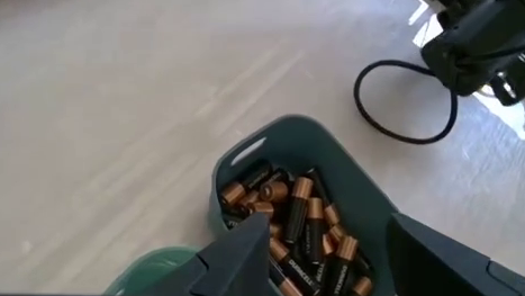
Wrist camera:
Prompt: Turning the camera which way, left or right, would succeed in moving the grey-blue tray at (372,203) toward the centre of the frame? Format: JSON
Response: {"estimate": "right"}

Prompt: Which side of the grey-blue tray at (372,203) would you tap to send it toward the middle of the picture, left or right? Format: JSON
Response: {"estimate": "right"}

